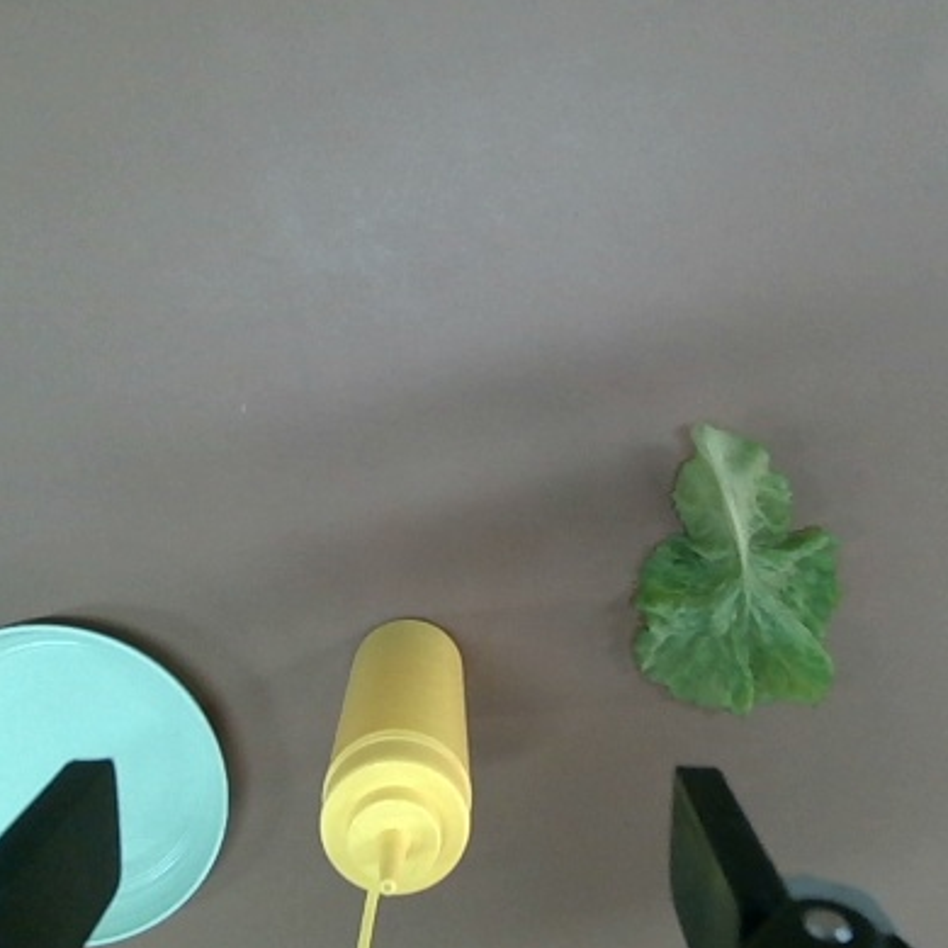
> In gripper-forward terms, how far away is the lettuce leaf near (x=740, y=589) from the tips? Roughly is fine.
0.35 meters
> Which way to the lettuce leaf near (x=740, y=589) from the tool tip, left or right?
Right
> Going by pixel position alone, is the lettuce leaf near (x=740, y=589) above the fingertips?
Yes
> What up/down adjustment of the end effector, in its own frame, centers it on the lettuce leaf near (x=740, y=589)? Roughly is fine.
0.06 meters down
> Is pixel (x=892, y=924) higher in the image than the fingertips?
No
